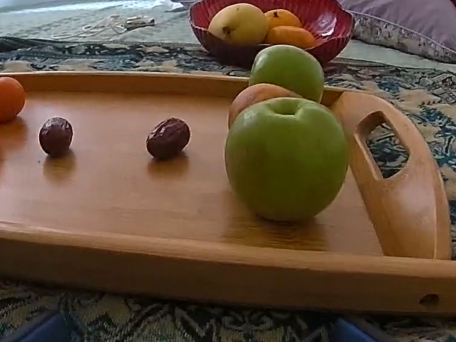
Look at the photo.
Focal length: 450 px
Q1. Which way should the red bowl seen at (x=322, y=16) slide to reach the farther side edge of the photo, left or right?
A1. left

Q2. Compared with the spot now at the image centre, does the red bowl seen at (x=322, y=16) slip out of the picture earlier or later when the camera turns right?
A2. later

